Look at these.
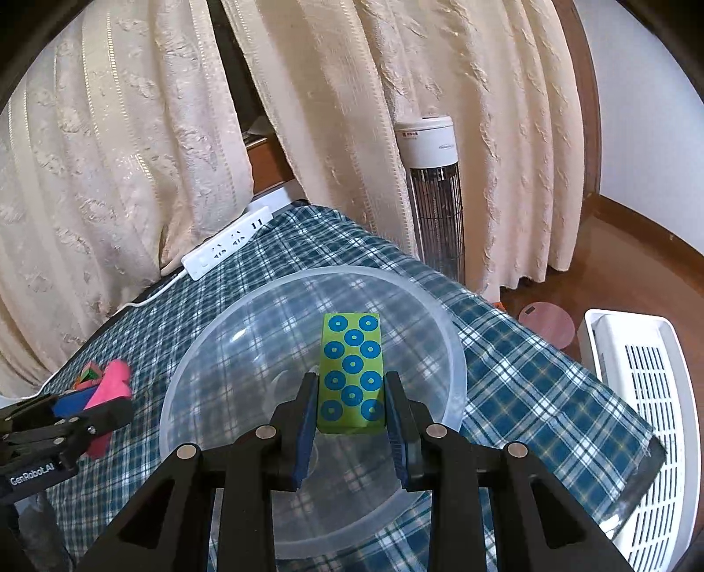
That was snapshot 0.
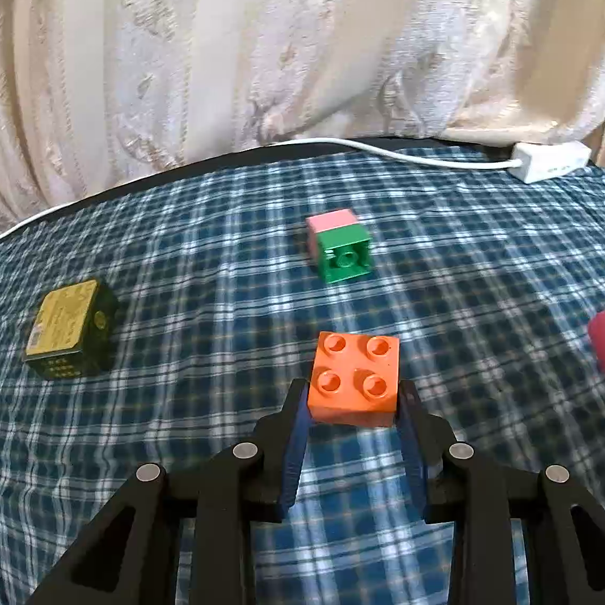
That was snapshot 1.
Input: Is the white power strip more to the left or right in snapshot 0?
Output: left
